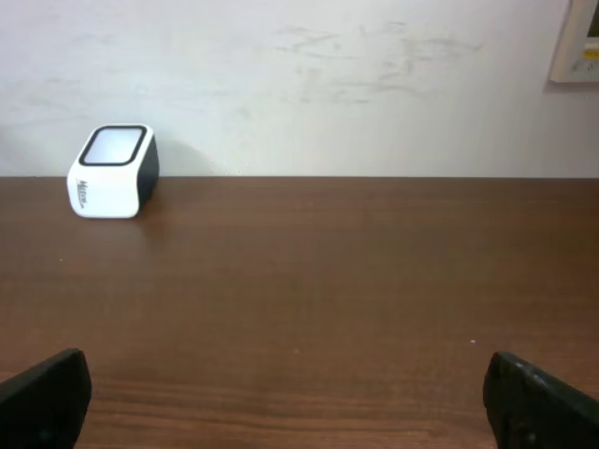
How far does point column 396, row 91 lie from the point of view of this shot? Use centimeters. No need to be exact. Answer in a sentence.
The camera is separated from point column 396, row 91 by 57 cm.

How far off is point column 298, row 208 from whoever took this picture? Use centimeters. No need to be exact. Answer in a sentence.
The camera sees point column 298, row 208 at a depth of 54 cm.

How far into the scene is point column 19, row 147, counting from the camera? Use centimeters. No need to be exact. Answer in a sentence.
Point column 19, row 147 is at a depth of 62 cm.

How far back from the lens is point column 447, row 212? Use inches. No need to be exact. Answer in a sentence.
In this image, the depth of point column 447, row 212 is roughly 21 in.

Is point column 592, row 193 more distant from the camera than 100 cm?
no

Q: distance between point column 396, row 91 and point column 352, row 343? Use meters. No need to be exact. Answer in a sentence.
Point column 396, row 91 and point column 352, row 343 are 0.38 m apart.

